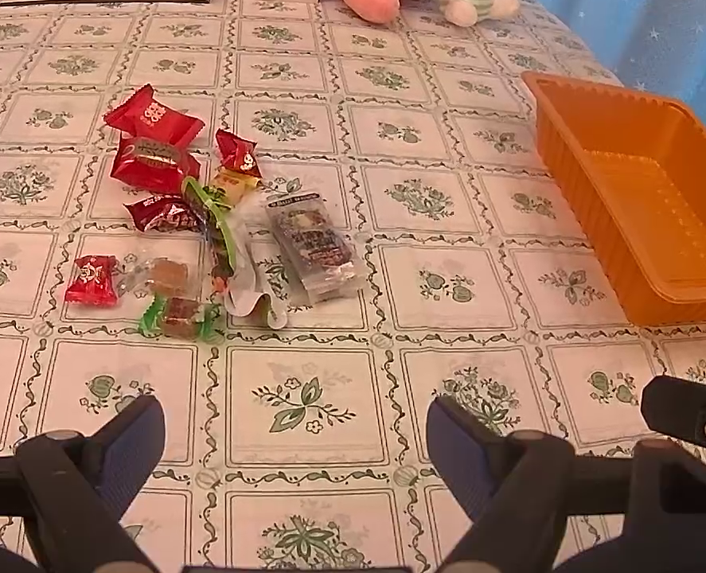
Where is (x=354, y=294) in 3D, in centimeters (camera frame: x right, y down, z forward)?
(0.1, 0.5, 38.5)

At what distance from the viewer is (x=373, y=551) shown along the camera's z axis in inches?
10.87

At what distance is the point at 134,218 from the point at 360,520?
0.785 ft

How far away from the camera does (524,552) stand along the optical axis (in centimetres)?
6.8

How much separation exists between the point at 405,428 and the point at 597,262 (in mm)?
229

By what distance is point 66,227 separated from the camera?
37.8 centimetres

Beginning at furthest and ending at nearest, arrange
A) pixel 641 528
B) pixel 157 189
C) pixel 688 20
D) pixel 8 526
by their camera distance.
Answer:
1. pixel 688 20
2. pixel 157 189
3. pixel 8 526
4. pixel 641 528

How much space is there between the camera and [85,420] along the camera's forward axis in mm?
290

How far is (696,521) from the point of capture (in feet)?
0.220

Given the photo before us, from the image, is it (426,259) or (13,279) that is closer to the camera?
(13,279)

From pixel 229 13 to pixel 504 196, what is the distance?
0.391m

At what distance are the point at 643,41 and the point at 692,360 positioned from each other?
31.95 inches

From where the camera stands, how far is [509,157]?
1.724ft

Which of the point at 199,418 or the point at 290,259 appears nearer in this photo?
the point at 199,418

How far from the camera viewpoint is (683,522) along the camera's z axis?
2.64 inches

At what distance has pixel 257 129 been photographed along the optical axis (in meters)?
0.487

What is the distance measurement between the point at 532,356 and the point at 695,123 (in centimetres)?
35.9

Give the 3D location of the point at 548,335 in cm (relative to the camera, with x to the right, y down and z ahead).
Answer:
(13.4, 3.4, 39.0)

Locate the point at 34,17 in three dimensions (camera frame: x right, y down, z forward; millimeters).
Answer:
(-365, -313, 570)

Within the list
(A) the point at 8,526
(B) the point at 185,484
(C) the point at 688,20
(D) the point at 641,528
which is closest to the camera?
(D) the point at 641,528

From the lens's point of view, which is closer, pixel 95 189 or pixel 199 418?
pixel 199 418

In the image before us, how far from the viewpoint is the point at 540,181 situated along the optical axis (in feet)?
1.669

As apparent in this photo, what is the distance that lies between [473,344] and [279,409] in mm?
132
